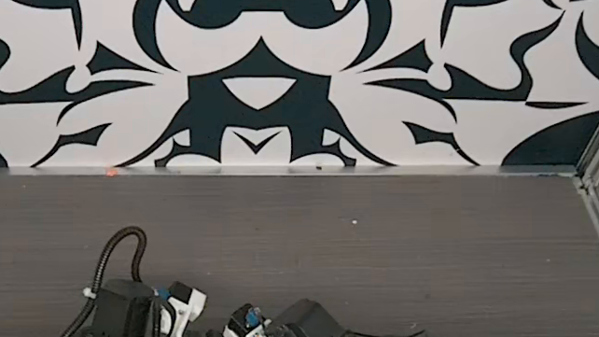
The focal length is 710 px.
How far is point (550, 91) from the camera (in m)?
1.15
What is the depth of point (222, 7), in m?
1.04
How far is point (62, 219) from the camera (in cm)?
122.7
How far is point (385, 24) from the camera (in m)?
1.08
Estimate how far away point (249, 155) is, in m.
1.26
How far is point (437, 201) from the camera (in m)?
1.25
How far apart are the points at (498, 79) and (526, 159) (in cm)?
20.1
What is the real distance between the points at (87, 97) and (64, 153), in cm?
12.9
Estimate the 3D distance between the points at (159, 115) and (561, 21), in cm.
64.3
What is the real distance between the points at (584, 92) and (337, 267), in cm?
50.6
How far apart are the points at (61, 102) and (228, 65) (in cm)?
28.5
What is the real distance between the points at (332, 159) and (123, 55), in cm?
41.8
